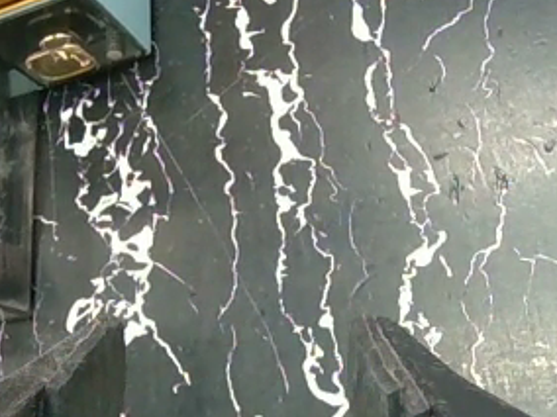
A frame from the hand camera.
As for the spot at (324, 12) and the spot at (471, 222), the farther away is the spot at (324, 12).
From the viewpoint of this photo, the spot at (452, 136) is three hundred eighty-five millimetres away.
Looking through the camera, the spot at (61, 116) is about four hundred ninety-four millimetres away.
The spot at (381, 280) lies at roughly three hundred seventy-three millimetres from the camera.
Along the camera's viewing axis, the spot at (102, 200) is four hundred fifty-seven millimetres out.
